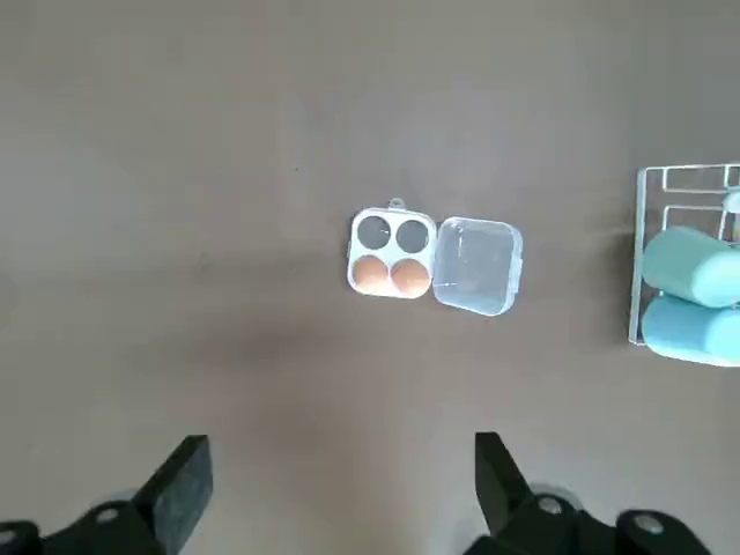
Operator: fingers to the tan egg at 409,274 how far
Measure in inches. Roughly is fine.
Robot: It measures 15 in.
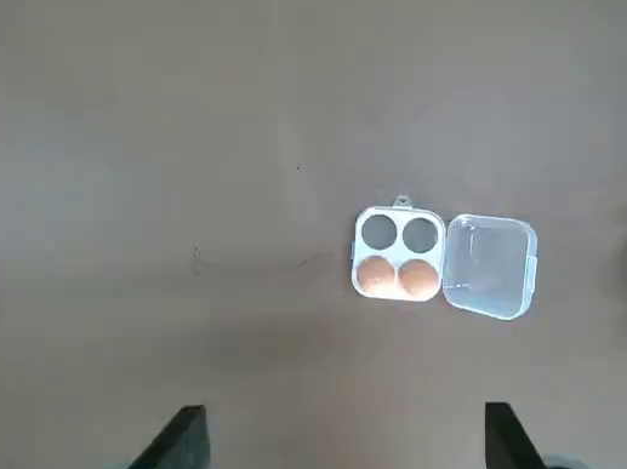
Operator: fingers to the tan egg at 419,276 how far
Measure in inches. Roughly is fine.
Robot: It measures 14 in.
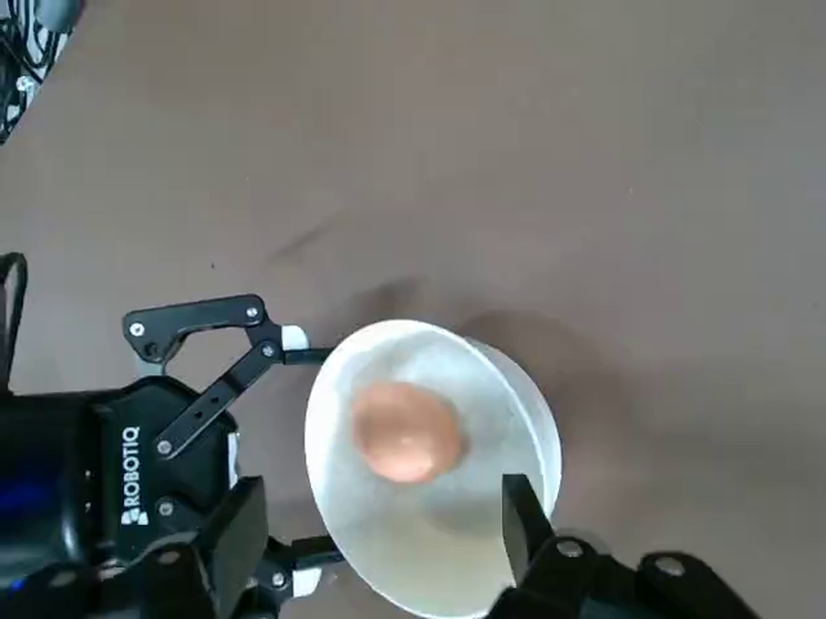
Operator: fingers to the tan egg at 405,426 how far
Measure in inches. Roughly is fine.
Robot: It measures 2 in.
